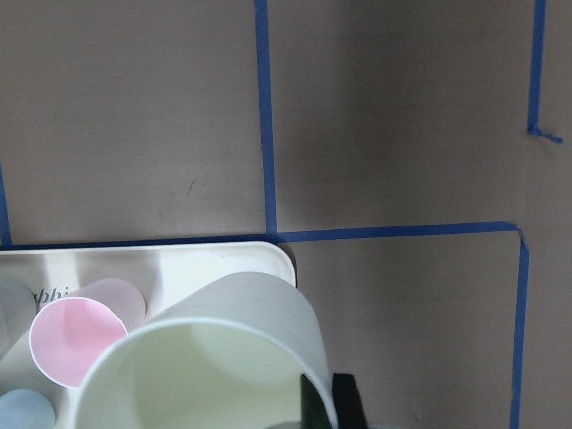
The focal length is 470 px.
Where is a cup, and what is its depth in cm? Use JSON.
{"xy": [76, 327], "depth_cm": 42.0}
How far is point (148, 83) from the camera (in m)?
0.41
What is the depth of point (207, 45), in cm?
40.6
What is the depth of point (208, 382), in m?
0.21
